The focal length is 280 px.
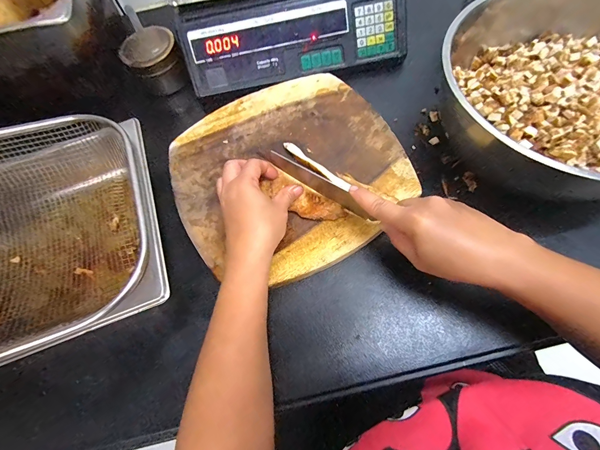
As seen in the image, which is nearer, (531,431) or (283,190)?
(531,431)

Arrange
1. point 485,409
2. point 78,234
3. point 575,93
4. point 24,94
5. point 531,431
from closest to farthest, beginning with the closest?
point 531,431 < point 485,409 < point 575,93 < point 78,234 < point 24,94

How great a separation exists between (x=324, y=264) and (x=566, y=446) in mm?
223

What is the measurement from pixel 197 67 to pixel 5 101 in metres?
0.311

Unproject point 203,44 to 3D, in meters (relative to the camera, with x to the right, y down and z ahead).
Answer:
(-0.143, -0.269, 0.419)

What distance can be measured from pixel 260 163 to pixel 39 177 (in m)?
0.314

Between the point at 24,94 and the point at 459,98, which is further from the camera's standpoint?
the point at 24,94

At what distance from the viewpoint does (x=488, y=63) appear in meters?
0.398

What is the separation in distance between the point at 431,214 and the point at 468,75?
0.255 meters

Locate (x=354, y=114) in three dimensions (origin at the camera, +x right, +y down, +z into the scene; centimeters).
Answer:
(7.7, -15.6, 39.7)

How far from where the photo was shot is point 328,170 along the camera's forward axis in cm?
36.5

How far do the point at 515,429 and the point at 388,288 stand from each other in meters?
0.152

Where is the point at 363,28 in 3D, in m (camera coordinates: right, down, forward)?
(0.096, -0.297, 0.424)

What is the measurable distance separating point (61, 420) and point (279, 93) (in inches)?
19.05

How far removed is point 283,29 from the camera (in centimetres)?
41.7

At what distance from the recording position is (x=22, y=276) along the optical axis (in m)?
0.337

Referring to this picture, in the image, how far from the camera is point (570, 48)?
372 millimetres

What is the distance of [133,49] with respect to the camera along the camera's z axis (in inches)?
17.18

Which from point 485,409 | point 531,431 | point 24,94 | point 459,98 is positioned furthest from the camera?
point 24,94

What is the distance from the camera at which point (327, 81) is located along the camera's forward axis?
0.424 metres

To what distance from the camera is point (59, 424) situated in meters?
0.299

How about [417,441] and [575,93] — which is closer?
[417,441]

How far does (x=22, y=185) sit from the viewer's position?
1.248ft
